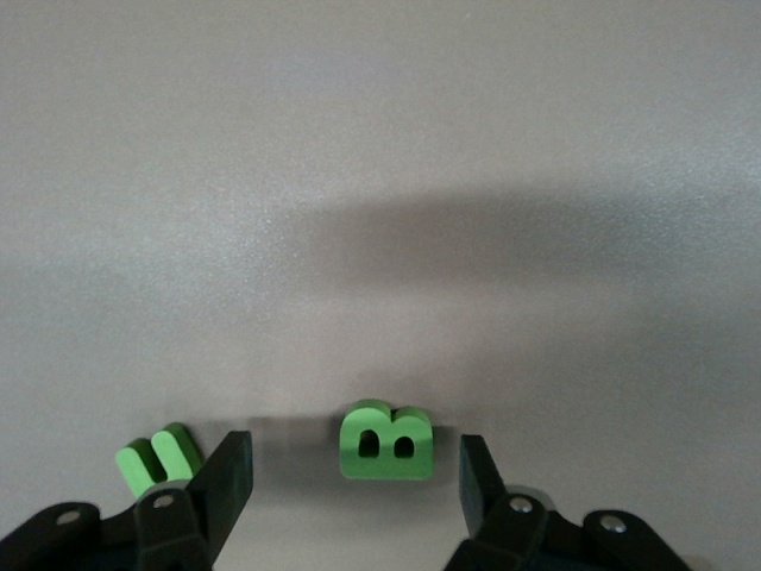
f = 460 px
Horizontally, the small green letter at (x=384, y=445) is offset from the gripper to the right.
